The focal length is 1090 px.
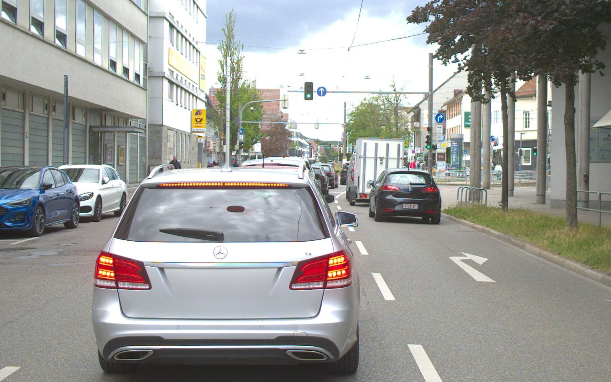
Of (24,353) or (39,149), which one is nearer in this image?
(24,353)

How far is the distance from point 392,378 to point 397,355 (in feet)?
2.93

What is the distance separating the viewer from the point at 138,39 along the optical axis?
53827mm

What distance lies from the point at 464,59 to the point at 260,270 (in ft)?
84.0

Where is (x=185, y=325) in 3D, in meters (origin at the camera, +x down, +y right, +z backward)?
(0.85, -0.73, -6.77)

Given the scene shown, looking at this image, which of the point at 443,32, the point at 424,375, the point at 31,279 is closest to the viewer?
the point at 424,375

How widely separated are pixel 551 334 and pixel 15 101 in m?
28.0

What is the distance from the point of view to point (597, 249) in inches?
708

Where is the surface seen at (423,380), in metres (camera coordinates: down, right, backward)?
(1.37, 0.86, -7.81)

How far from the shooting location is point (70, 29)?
1557 inches

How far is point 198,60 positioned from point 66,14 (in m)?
40.0

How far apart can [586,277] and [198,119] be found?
63.6m

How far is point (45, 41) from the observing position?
116 feet

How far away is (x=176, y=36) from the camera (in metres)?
66.2

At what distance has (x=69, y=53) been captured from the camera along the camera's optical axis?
1520 inches

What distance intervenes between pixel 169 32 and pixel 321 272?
196ft

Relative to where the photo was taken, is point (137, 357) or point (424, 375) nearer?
point (137, 357)

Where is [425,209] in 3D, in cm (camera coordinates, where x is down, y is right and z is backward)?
(58, 313, -2793)

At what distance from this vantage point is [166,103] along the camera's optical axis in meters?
65.2

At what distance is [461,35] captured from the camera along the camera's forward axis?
1223 inches

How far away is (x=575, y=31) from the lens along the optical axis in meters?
21.2

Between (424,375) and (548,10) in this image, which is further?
(548,10)

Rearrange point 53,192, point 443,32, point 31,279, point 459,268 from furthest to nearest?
point 443,32, point 53,192, point 459,268, point 31,279
